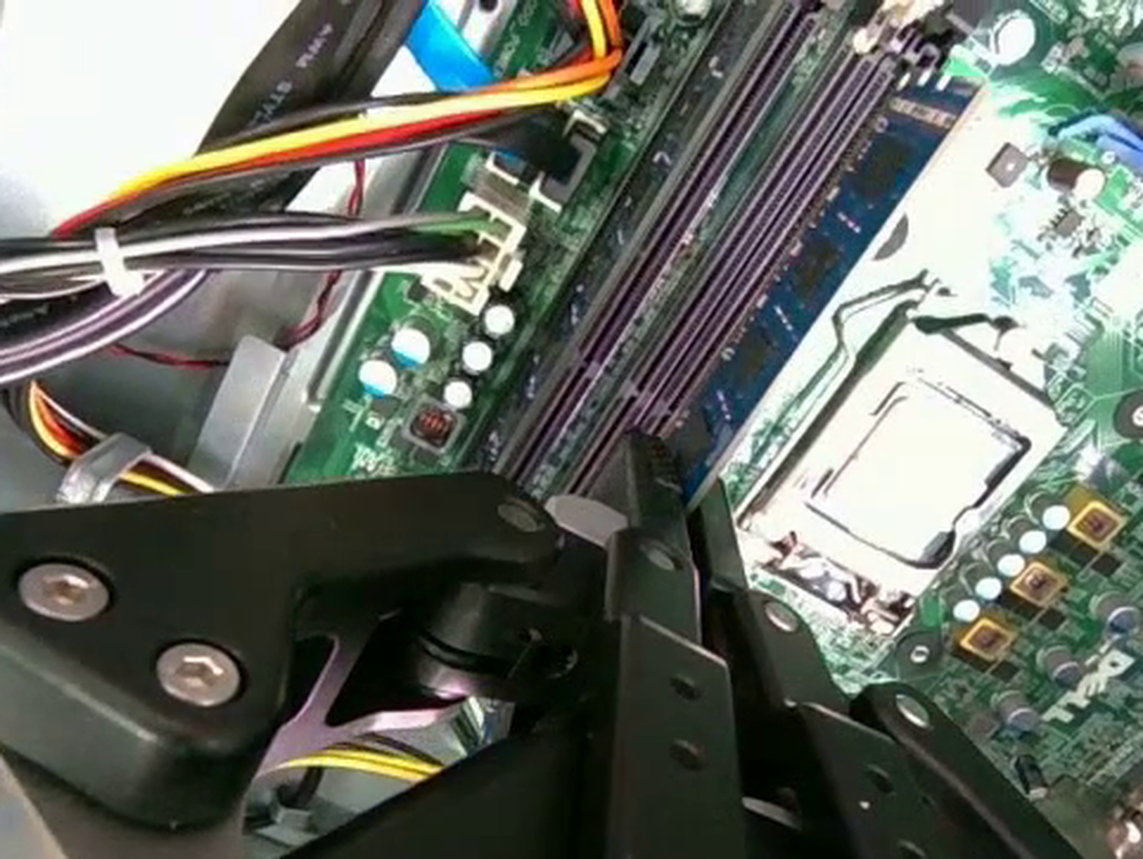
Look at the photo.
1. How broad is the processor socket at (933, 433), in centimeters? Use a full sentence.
The processor socket at (933, 433) has a width of 5.5 centimeters.
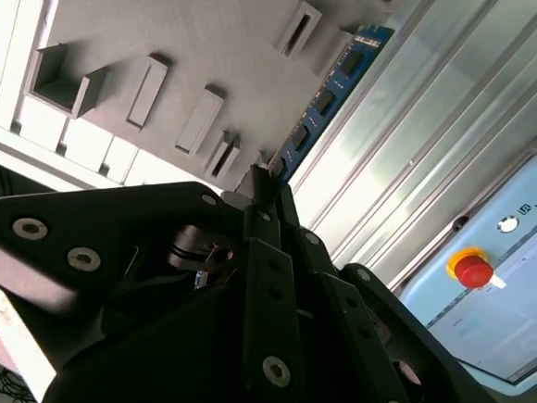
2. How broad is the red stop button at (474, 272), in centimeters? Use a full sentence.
The red stop button at (474, 272) has a width of 2.7 centimeters.
